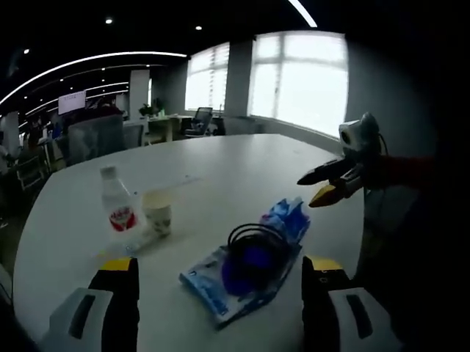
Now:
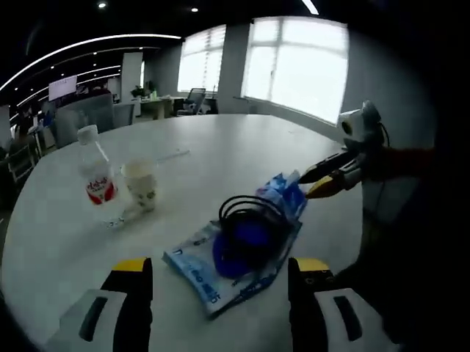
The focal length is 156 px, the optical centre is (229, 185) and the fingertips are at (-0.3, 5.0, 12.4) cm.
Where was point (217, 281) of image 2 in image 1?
[225, 297]
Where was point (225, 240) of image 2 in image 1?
[233, 263]
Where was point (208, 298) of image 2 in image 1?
[218, 311]
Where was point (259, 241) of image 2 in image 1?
[263, 263]
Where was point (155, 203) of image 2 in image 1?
[170, 229]
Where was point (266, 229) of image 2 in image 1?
[269, 252]
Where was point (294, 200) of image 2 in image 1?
[295, 225]
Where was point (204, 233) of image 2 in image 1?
[214, 257]
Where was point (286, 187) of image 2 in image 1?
[288, 213]
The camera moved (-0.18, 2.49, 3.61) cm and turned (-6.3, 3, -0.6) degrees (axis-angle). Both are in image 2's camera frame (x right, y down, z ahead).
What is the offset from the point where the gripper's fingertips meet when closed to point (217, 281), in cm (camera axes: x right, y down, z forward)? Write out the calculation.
In image 1: (225, 297)
Lens distortion: too large to triangulate
Depth by eye ≈ 18.5 cm
Right of the camera ≈ -1.7 cm
Down from the camera ≈ 13.2 cm
Offset = (right, down, depth) - fingertips = (-1.7, 13.2, 18.5) - (-0.3, 5.0, 12.4) = (-1.4, 8.2, 6.1) cm
If I closed now, would that point be between the fingertips? no
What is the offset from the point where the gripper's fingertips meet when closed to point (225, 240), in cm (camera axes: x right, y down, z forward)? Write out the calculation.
In image 1: (233, 263)
Lens distortion: small
Corrected for the turn = (233, 263) rotated by (6.3, -3, 0.6) degrees = (224, 243)
Disparity in y = 243 - 240 = 3 px, too small to triangulate
Depth by eye ≈ 23.5 cm
Right of the camera ≈ -0.6 cm
Down from the camera ≈ 8.7 cm
Offset = (right, down, depth) - fingertips = (-0.6, 8.7, 23.5) - (-0.3, 5.0, 12.4) = (-0.3, 3.7, 11.1) cm
If I closed now, would that point be between the fingertips? no
